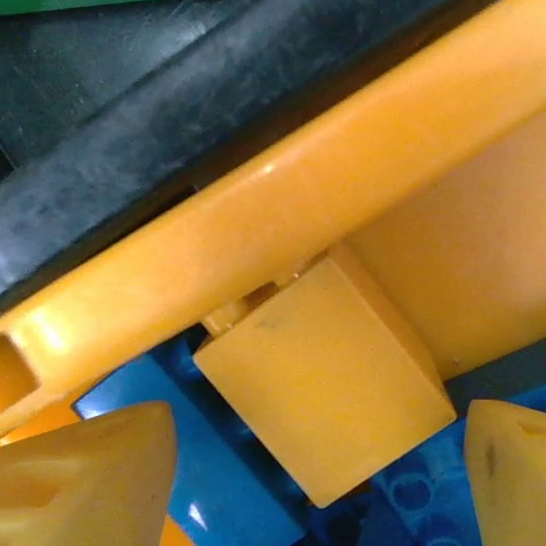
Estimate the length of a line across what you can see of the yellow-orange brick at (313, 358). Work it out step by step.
Real size ≈ 3.7 cm
Opposite edges: (270, 299), (390, 463)
Size in pixels = √((390 - 270)² + (463 - 299)²) = 203 px
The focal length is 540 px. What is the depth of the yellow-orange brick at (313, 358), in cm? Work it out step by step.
Depth = focal length · real size / size in pixels = 540 · 3.7 / 203 = 9.8 cm
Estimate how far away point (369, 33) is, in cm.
4.7
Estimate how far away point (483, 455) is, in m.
0.085
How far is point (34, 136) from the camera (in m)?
0.125
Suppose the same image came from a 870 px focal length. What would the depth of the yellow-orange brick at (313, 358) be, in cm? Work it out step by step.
Depth = focal length · real size / size in pixels = 870 · 3.7 / 203 = 15.9 cm
